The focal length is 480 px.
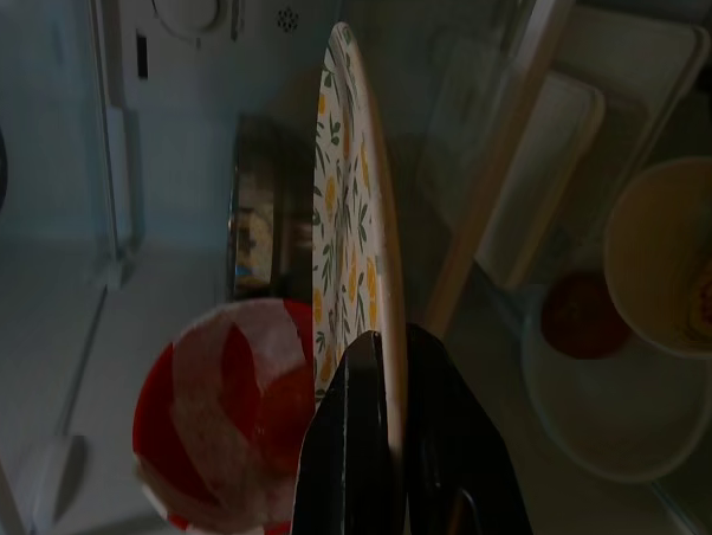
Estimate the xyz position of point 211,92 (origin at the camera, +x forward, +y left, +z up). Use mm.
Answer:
(433, 134, 161)

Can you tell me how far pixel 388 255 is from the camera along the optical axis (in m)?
0.082

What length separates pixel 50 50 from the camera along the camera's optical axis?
38.9 centimetres

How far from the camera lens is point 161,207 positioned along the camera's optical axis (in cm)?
48.4

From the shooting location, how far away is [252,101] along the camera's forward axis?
1.458 feet

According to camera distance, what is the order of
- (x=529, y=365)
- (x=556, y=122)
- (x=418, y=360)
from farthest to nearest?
1. (x=529, y=365)
2. (x=556, y=122)
3. (x=418, y=360)

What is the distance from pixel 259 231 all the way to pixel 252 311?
0.056 metres

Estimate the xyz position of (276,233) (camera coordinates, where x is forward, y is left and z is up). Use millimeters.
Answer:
(313, 53, 22)

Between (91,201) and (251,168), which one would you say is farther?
(91,201)

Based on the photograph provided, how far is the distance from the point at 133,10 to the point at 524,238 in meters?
0.359

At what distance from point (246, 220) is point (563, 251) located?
206mm

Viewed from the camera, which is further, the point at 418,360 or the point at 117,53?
the point at 117,53

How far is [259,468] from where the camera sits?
0.270 m

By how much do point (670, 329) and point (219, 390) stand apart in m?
0.242

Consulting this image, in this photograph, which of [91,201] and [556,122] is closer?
[556,122]

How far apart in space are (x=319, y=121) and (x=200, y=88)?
0.277 metres

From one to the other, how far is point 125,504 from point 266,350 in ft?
0.364

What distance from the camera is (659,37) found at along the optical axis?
0.234 m

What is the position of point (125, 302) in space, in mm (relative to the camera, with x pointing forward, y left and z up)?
(413, 202, -30)

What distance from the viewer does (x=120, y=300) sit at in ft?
1.359

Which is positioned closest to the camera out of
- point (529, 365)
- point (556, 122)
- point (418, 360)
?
point (418, 360)

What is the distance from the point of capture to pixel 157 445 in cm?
25.6

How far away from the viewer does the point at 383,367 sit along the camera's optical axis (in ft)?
0.251
